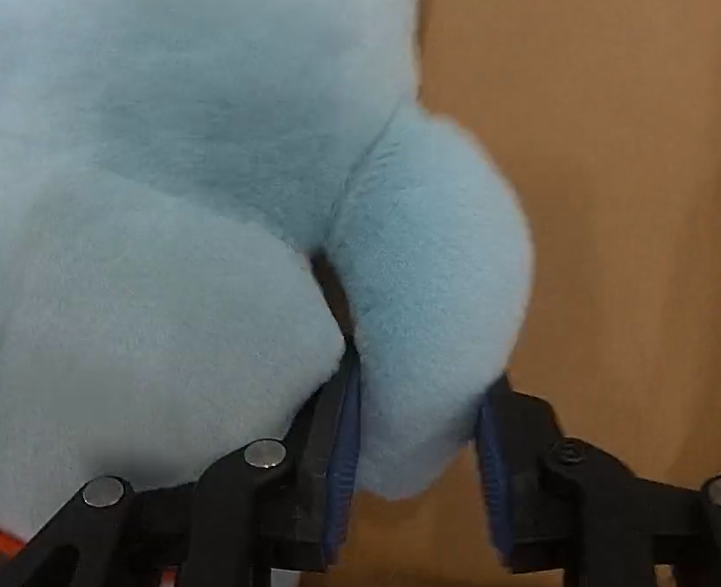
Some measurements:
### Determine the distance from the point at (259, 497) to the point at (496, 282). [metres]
approx. 0.058 m

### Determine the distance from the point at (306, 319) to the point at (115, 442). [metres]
approx. 0.042 m

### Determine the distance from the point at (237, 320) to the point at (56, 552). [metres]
approx. 0.050 m

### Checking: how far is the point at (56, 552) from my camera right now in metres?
approx. 0.062 m

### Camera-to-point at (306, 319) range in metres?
approx. 0.098 m

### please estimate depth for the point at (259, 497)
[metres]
approx. 0.076 m

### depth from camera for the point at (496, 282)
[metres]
approx. 0.100 m

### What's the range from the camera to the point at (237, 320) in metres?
approx. 0.092 m

